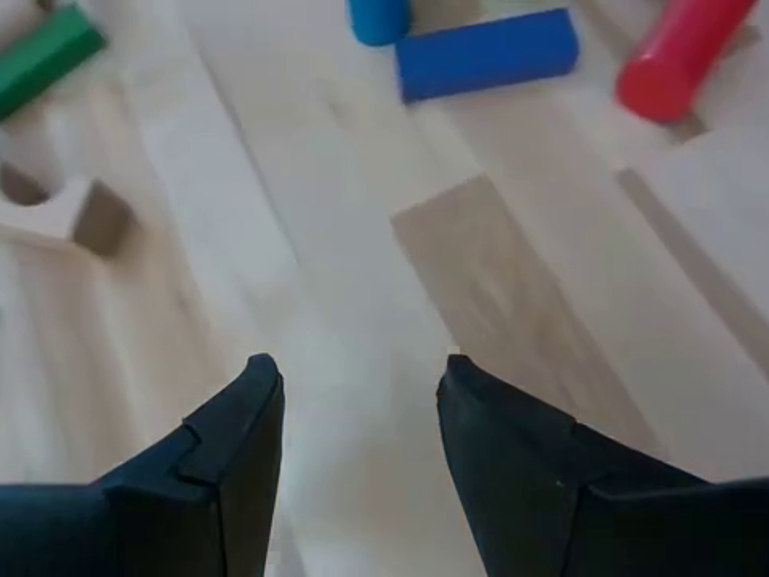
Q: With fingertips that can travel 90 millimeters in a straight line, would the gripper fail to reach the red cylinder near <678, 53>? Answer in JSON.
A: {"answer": true}
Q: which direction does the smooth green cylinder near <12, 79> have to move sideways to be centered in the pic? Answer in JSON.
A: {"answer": "right"}
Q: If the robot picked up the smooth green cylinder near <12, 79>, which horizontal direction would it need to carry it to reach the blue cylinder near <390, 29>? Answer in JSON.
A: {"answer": "right"}
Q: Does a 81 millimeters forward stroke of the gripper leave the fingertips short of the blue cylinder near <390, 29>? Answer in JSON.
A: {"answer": true}
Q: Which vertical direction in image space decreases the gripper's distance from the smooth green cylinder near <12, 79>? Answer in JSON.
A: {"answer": "up"}
